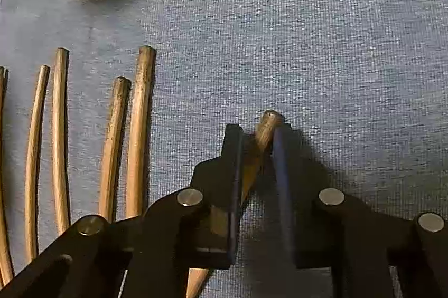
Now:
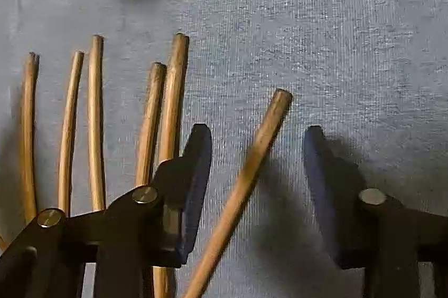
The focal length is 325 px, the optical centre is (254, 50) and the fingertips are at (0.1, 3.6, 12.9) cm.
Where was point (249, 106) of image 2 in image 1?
[217, 125]
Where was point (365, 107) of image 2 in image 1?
[348, 125]
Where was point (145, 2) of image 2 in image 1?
[112, 13]
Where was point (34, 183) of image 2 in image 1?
[2, 204]
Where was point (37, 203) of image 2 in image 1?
[6, 224]
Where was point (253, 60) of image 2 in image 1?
[222, 74]
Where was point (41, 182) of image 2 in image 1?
[9, 203]
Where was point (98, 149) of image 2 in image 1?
[62, 169]
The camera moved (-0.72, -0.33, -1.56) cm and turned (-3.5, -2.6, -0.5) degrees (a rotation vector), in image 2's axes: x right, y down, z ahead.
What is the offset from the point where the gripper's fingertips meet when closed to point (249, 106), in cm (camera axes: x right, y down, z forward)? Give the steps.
In image 1: (217, 125)
Lens distortion: small
Without the rotation = (217, 125) rotated by (3.5, 2.6, 0.5) degrees = (232, 104)
Shift in x = 232 - 249 = -17 px
Pixels from centre = 232 - 254 = -22 px
Depth = (focal length · move right - pixels from centre · move ahead) / shift = (325 · (-0.72) - (-22) · (-1.56)) / (-17) = (-234 - 34.32) / (-17) = -268.32 / (-17) = 15.8 cm
Right of the camera = (x - centre x) · depth / focal length = (249 - 254) · 15.8 / 325 = -0.2 cm
Down from the camera = (y - centre y) · depth / focal length = (106 - 50) · 15.8 / 325 = 2.7 cm
From the fingertips = (right, down, depth) - fingertips = (-0.2, 2.7, 15.8) - (0.1, 3.6, 12.9) = (-0.3, -0.9, 2.9) cm
Between the fingers? no
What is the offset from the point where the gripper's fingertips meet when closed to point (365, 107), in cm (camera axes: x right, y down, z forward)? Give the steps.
In image 1: (348, 125)
Lens distortion: small
Without the rotation = (348, 125) rotated by (3.5, 2.6, 0.5) degrees = (362, 106)
Shift in x = 362 - 365 = -3 px, too small to triangulate
Depth by eye ≈ 13.5 cm
Right of the camera ≈ 4.8 cm
Down from the camera ≈ 2.5 cm
From the fingertips = (right, down, depth) - fingertips = (4.8, 2.5, 13.5) - (0.1, 3.6, 12.9) = (4.7, -1.1, 0.6) cm
Between the fingers? maybe
